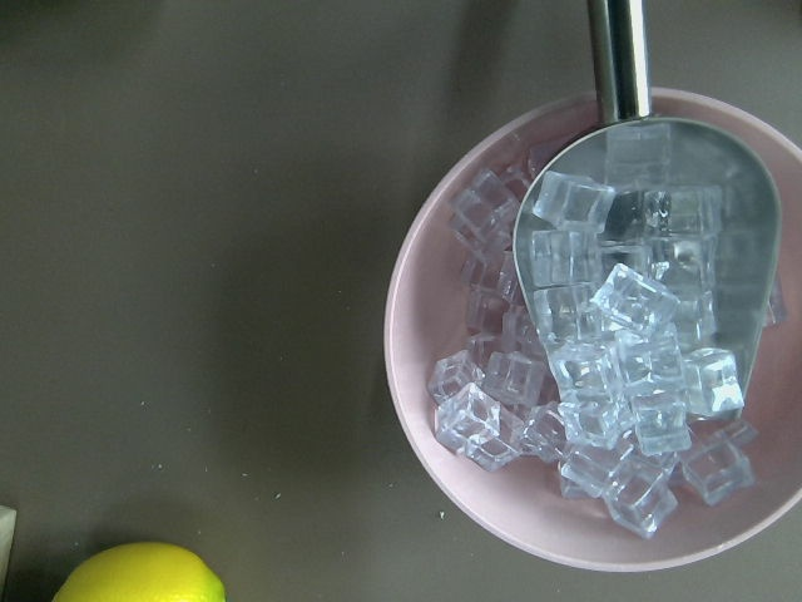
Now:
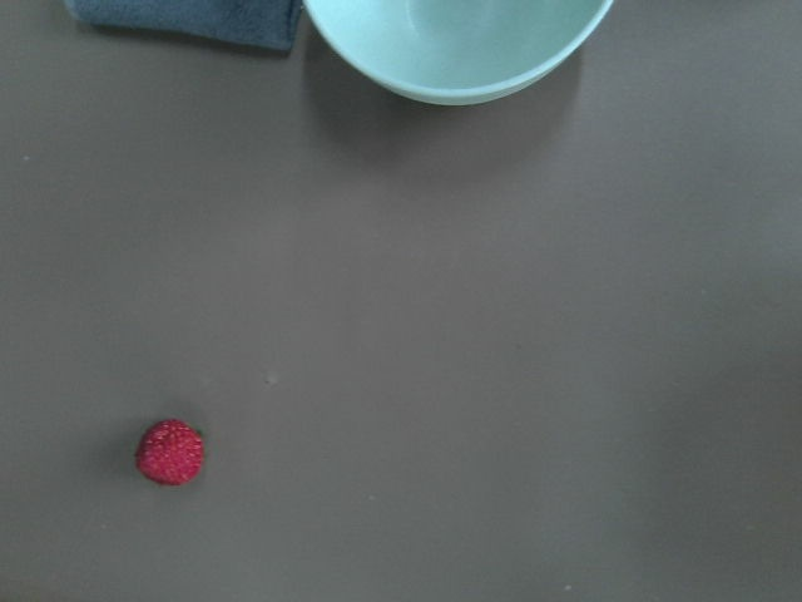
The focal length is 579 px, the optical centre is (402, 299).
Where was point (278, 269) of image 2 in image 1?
out of view
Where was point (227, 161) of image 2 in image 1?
out of view
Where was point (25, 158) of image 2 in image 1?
out of view
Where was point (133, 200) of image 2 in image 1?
out of view
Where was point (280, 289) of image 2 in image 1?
out of view
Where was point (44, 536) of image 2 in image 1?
out of view
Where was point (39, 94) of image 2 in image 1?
out of view
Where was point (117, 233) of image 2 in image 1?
out of view
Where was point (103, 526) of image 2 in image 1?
out of view
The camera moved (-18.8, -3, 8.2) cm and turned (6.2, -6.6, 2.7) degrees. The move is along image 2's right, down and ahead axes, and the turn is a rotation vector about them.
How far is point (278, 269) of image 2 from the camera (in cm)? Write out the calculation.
Same point in image 1: out of view, so can't triangulate
Depth ≈ 29.5 cm
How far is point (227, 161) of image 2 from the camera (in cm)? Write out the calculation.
Same point in image 1: out of view, so can't triangulate
Depth ≈ 29.9 cm
